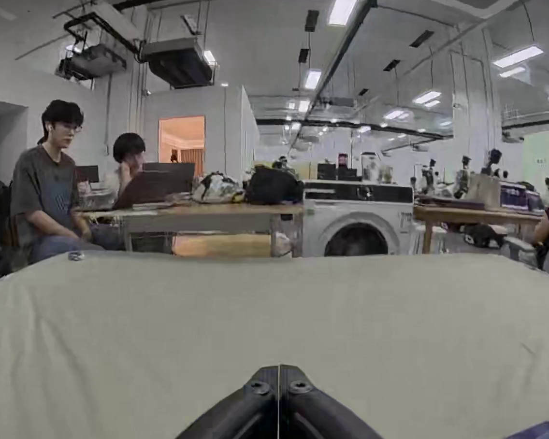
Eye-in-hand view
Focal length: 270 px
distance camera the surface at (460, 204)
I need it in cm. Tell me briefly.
133.9cm.

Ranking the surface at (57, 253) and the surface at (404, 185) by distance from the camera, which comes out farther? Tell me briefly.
I think the surface at (404, 185).

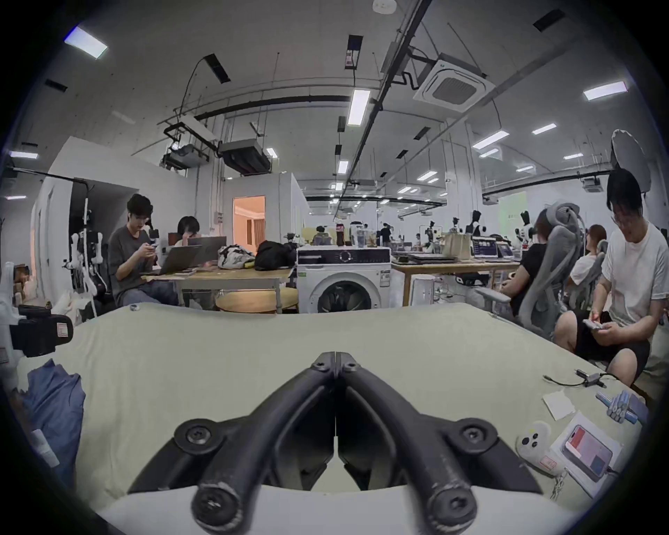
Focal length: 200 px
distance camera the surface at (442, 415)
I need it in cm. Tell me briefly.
27.1cm.

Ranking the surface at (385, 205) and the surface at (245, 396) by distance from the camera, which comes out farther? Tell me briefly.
I think the surface at (385, 205).

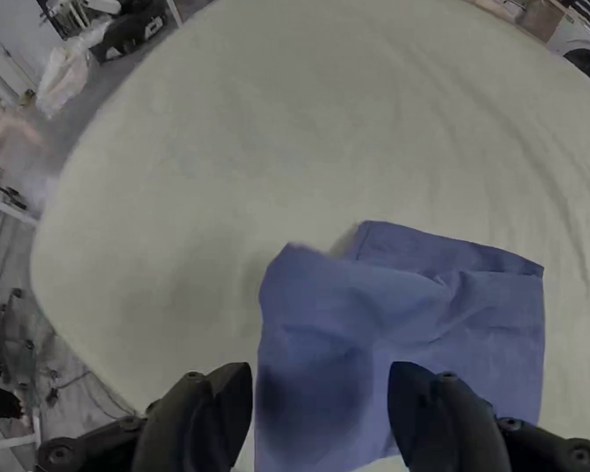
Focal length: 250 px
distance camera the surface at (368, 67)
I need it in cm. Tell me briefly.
25.5cm.

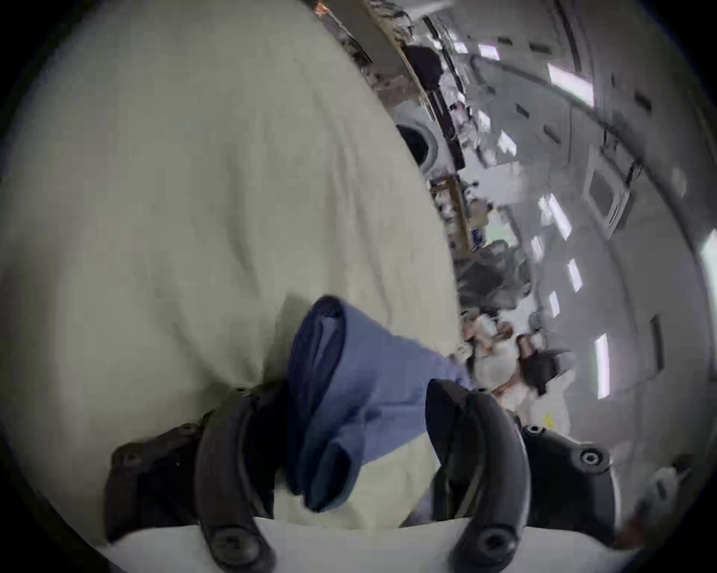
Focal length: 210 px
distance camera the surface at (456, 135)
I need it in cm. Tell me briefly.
95.8cm.

